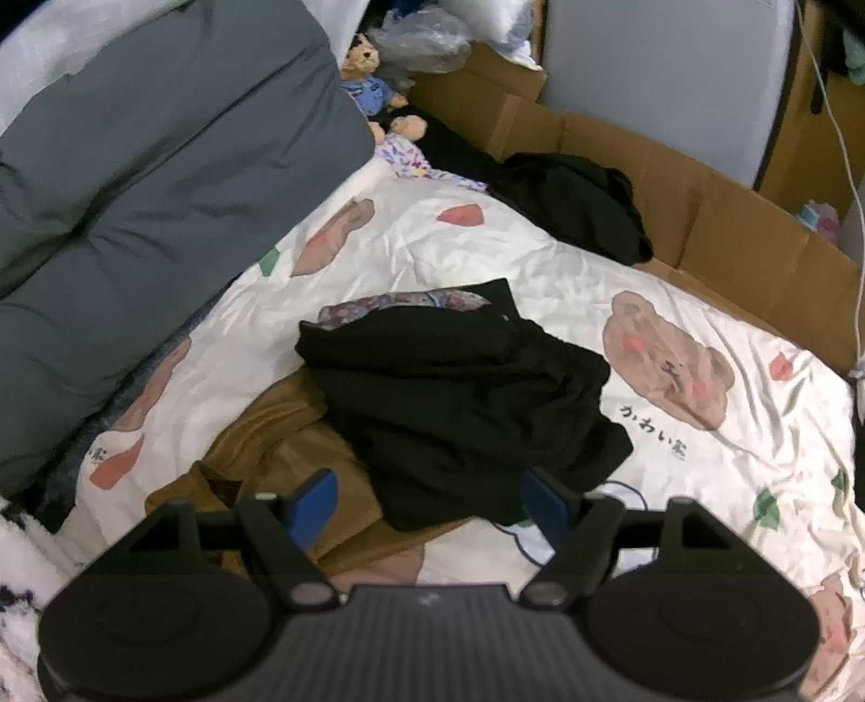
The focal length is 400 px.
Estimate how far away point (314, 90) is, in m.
0.470
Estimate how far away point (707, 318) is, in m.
0.533
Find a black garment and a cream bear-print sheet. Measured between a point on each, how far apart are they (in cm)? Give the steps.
Black garment: at (448, 403), depth ≈ 36.0 cm
Cream bear-print sheet: at (734, 418), depth ≈ 42.0 cm
Gap across the image ≈ 39.0 cm
Depth gap = 42.0 - 36.0 = 6.0 cm
Straight-line distance = √(gap across the image² + depth gap²) = √(39.0² + 6.0²) = 39.5 cm
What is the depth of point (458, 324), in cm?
37.4
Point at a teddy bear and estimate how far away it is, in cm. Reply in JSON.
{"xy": [373, 96], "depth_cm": 64.3}
